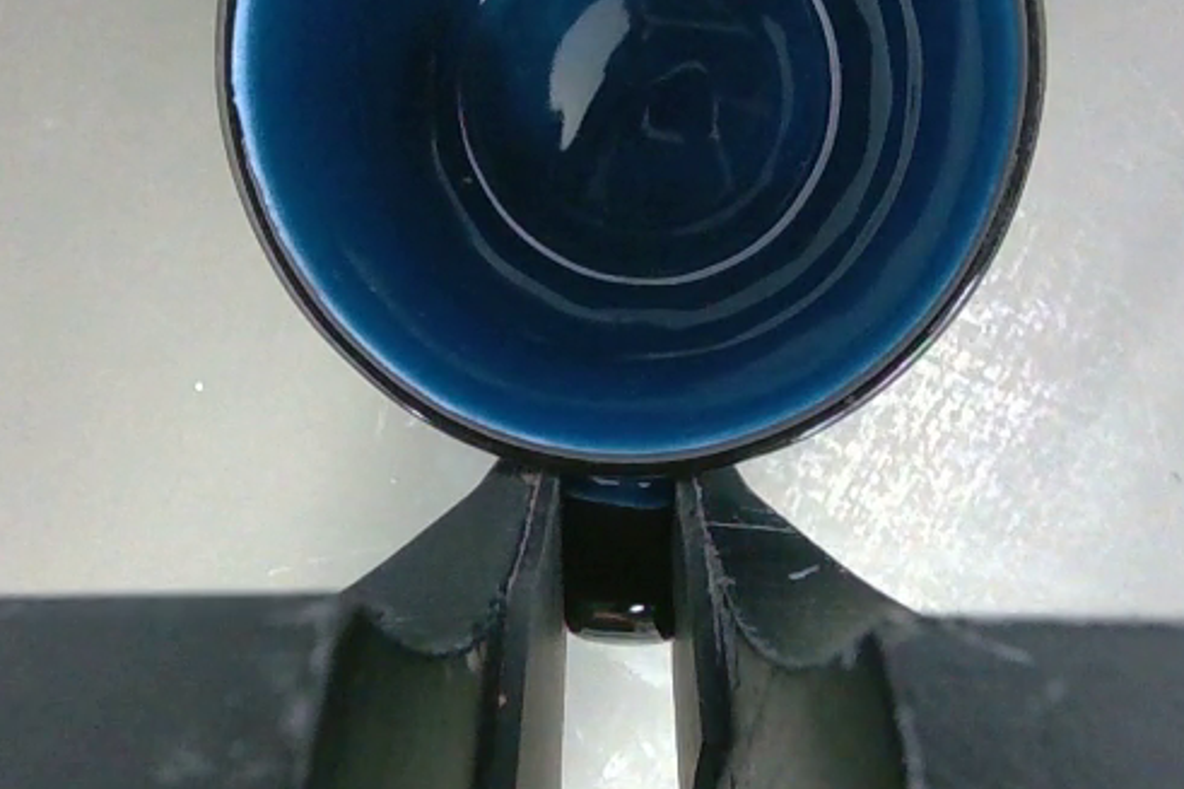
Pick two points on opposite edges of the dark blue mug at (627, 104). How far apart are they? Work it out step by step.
Actual span ≈ 8.7 cm
Edge pixels: (225, 104), (1038, 104)
Span in pixels = 1038 - 225 = 813 px
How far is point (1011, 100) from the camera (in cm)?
10.5
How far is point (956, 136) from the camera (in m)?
0.114
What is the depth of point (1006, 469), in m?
0.218
